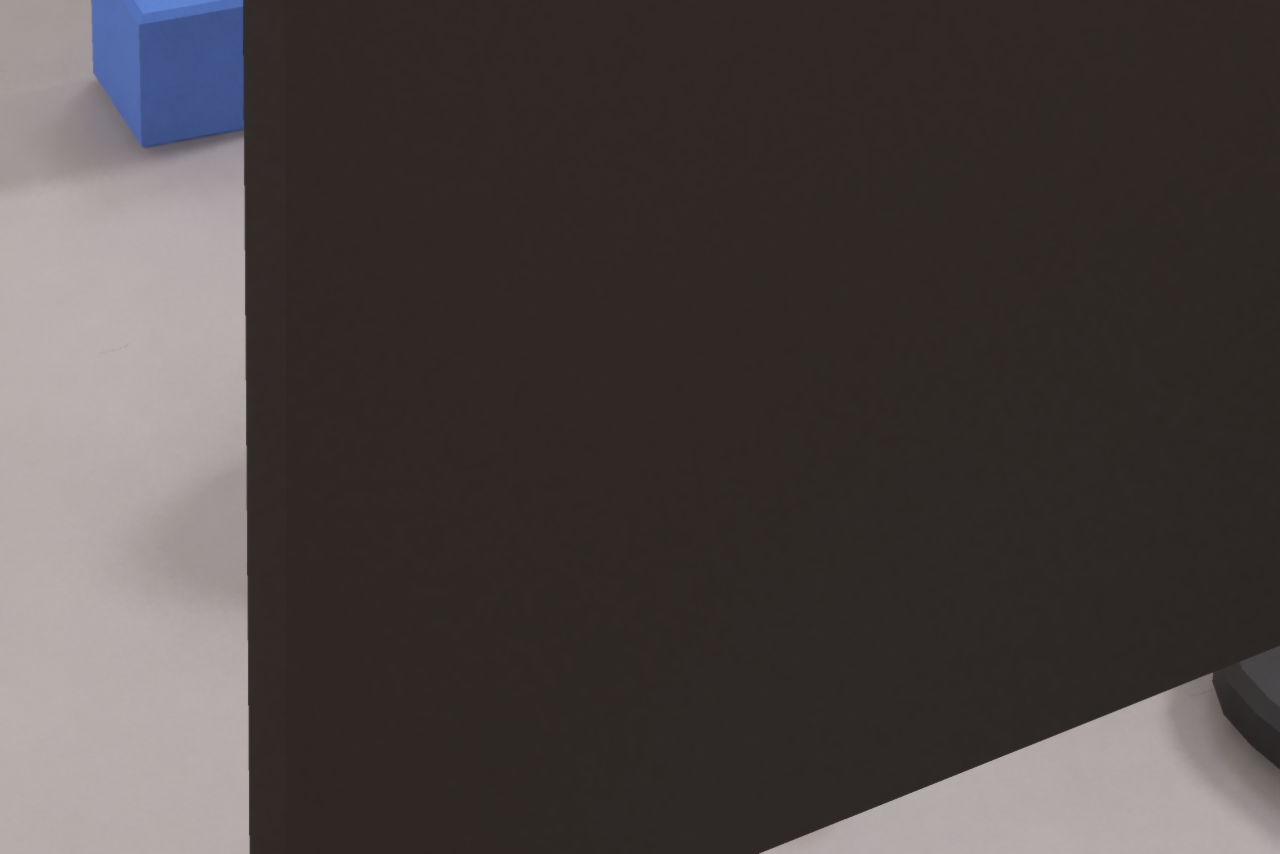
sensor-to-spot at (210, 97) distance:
87.7 cm
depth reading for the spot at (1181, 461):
60.5 cm
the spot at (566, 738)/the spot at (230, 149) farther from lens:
The spot at (230, 149)
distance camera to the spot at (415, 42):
50.5 cm
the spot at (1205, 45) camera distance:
57.1 cm
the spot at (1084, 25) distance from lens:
55.8 cm
